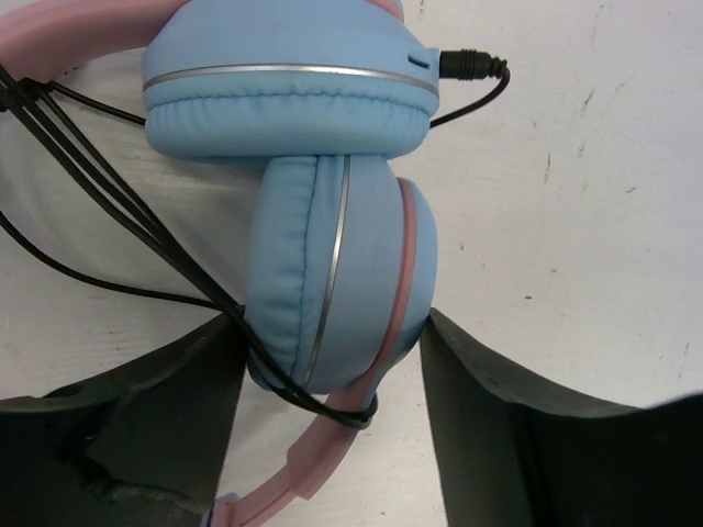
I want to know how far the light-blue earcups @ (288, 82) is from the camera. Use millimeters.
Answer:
99mm.
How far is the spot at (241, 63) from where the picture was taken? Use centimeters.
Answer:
10cm.
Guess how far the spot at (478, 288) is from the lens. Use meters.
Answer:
0.22m.
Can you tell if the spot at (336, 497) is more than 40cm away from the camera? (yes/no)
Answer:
No.
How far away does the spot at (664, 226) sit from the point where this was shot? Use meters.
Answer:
0.26m.
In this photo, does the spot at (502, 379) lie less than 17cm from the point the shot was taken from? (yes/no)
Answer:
Yes.
